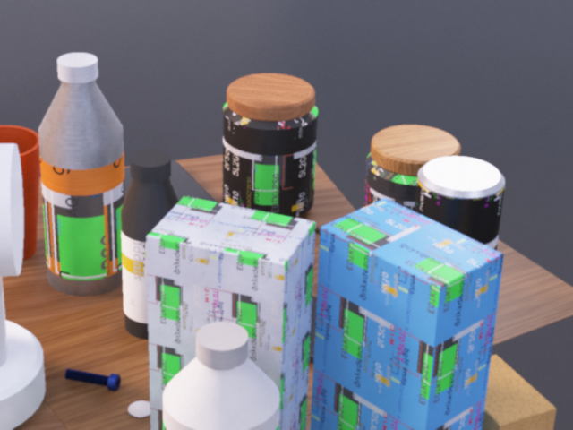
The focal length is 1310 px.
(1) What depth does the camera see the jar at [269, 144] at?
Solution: It's roughly 1.121 m from the lens.
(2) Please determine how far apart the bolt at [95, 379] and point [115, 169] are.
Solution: About 0.171 m.
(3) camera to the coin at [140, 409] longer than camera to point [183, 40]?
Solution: nope
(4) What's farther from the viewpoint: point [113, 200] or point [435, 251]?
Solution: Point [113, 200], it's more distant.
